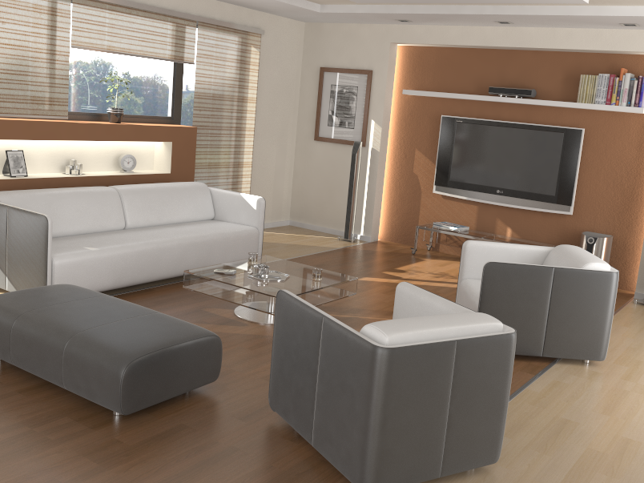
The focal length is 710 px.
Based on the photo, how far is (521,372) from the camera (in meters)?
4.47

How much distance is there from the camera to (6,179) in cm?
579

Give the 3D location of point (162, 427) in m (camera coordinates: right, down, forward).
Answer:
(-0.75, 0.87, 3.39)

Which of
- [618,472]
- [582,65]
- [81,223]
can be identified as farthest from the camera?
[582,65]

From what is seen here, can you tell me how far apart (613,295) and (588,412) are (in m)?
0.96

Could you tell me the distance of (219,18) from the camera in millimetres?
7457

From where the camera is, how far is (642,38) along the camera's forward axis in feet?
21.1

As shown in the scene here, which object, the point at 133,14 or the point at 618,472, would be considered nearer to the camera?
the point at 618,472

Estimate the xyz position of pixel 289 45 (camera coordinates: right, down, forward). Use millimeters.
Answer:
(-386, -2343, 8445)

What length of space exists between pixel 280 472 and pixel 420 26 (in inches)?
231

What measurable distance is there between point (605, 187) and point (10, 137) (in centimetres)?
547

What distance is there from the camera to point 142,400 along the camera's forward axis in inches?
134

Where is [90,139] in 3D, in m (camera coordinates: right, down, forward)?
(-2.04, -0.90, 6.35)

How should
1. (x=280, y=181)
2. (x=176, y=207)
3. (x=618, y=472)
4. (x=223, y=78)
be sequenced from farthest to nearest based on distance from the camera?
(x=280, y=181), (x=223, y=78), (x=176, y=207), (x=618, y=472)

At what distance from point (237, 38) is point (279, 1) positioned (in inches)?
35.3

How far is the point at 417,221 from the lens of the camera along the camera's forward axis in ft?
27.2

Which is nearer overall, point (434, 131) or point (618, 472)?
point (618, 472)

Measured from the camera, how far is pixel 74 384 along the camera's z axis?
349 centimetres

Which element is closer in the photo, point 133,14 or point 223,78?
point 133,14

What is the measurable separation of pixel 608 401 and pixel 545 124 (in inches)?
153

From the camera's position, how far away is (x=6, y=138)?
5.72 m

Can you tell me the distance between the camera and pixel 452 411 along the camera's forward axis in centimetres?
296

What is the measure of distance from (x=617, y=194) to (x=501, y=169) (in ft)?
3.98
